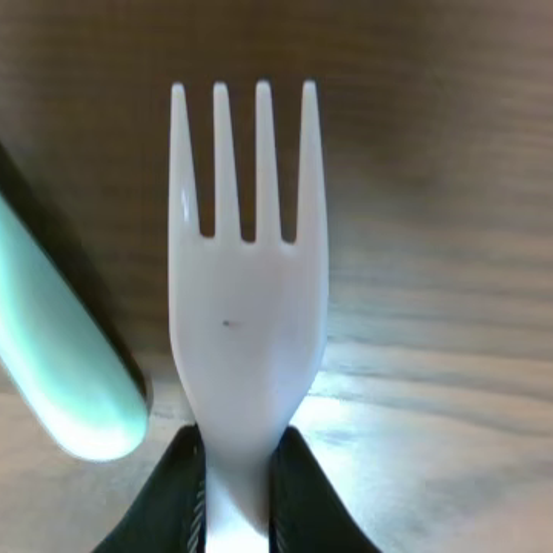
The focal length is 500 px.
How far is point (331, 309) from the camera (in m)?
0.11
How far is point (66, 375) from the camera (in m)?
0.10
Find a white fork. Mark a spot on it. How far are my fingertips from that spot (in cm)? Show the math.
Where the fingertips would meet: at (228, 453), depth ≈ 9.5 cm
White fork: at (248, 289), depth ≈ 9.3 cm
Forward = object depth − fingertip depth = 9.3 − 9.5 = -0.2 cm
Right of the fingertips ≈ 0.4 cm
Down from the fingertips ≈ -3.1 cm
Total distance = √(forward² + right² + down²) = √((-0.2)² + 0.4² + (-3.1)²) = 3.1 cm
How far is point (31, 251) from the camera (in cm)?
9.6
